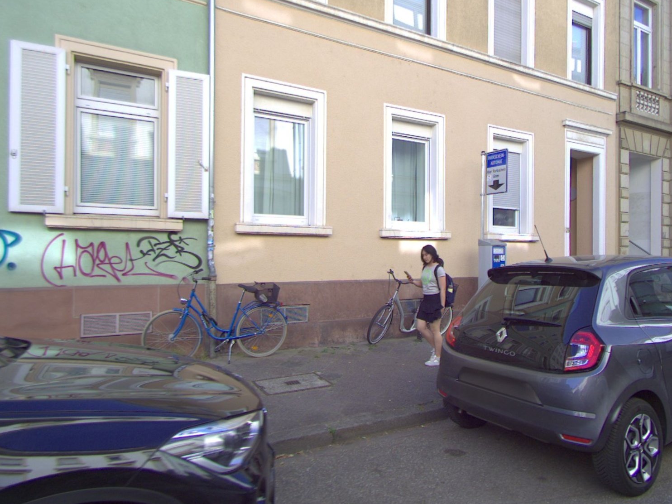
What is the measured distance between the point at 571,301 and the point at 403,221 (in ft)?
16.6

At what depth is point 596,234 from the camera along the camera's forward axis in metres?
10.4

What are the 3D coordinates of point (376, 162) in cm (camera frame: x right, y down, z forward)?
(68, -144, 745)

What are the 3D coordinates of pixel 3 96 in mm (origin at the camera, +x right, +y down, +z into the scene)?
(-3712, -1675, 5099)

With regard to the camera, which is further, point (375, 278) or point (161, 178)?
point (375, 278)

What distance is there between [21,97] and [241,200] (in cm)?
272

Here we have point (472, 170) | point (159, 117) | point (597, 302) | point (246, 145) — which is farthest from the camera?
point (472, 170)

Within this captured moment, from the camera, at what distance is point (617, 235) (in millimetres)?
10667

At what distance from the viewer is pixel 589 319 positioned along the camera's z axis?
9.73 ft

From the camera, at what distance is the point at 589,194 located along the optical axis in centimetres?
1046

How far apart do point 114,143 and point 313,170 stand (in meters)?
2.74

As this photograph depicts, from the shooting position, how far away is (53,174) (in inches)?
208

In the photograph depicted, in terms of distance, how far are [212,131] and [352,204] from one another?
2.40 m

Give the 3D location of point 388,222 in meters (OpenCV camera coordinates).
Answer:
(0.92, -0.51, 7.75)

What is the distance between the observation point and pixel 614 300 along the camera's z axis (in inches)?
122

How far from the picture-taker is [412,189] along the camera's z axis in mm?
8797

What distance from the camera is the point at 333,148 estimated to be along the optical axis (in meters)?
7.08

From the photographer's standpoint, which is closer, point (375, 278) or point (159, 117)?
point (159, 117)

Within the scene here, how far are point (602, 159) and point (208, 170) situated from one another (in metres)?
9.20

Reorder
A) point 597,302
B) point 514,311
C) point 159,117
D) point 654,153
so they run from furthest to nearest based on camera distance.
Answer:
point 654,153 → point 159,117 → point 514,311 → point 597,302

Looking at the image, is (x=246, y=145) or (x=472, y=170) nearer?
(x=246, y=145)

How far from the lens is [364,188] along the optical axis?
7.34 metres

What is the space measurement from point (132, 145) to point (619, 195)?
10.7m
